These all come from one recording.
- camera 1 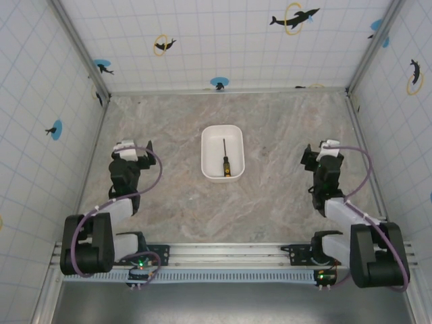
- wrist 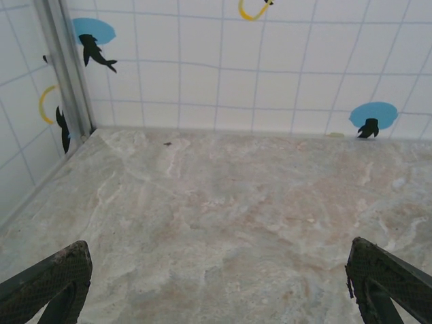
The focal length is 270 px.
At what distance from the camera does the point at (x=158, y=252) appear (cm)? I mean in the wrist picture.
28.1cm
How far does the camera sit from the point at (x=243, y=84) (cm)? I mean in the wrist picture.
49.6cm
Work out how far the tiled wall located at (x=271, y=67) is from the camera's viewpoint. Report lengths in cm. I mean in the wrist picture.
47.6cm
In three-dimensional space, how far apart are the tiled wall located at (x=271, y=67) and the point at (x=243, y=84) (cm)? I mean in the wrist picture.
5.7cm
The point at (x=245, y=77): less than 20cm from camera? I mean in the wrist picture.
No
